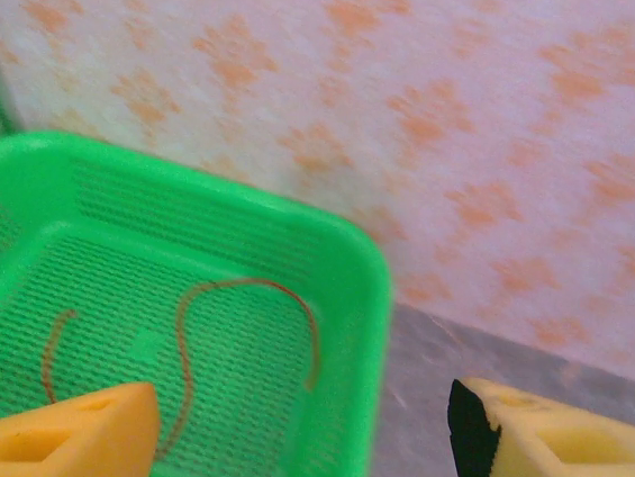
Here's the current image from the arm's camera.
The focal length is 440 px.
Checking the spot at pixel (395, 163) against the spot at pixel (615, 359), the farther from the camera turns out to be the spot at pixel (615, 359).
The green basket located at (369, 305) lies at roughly three hundred sixty-four millimetres from the camera.
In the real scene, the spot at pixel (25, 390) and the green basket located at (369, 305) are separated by two hundred eighty-eight millimetres, point to point.
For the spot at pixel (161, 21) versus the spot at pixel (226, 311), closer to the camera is the spot at pixel (161, 21).
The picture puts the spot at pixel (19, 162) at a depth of three hundred seventy-six millimetres.
